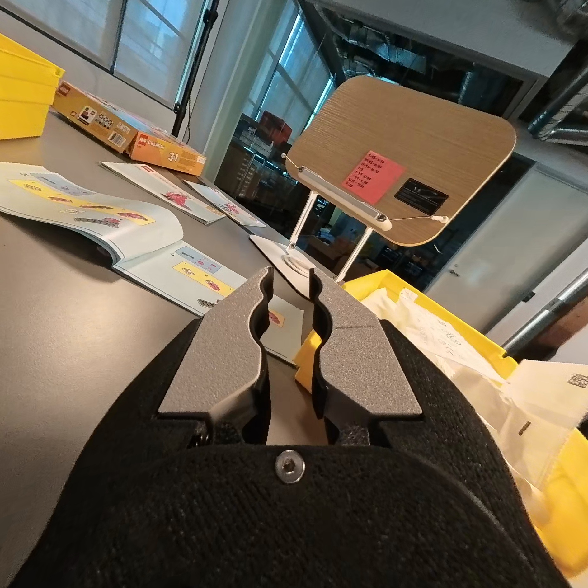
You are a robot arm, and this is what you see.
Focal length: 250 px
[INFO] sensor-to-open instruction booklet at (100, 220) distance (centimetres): 24
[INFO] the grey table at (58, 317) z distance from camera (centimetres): 16
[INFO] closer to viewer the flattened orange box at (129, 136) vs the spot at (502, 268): flattened orange box at (129, 136)
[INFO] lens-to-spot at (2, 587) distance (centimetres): 8
